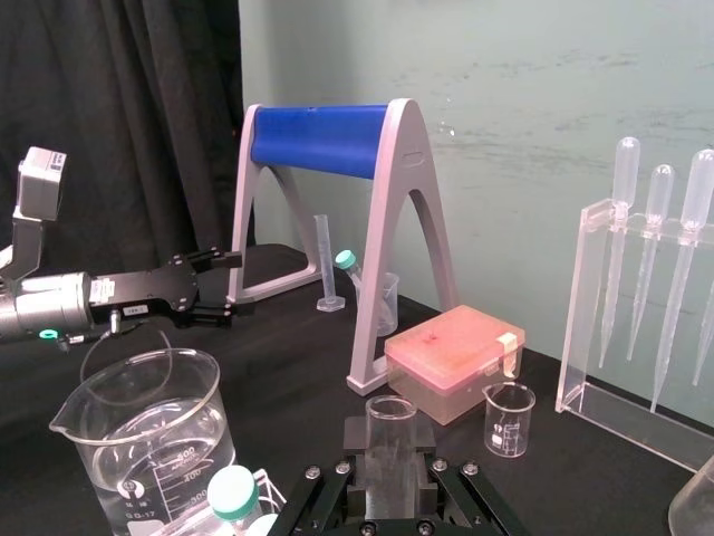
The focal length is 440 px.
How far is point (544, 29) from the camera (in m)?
0.633
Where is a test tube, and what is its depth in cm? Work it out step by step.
Location: (391, 474)
Endpoints: (365, 457), (413, 457)
Size in pixels = 413 - 365 = 48 px
Real size ≈ 1.6 cm
Distance = focal length × real size / size in pixels = 440 × 1.6 / 48 = 14.7 cm
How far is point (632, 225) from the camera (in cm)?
32.4
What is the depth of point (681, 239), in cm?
29.9
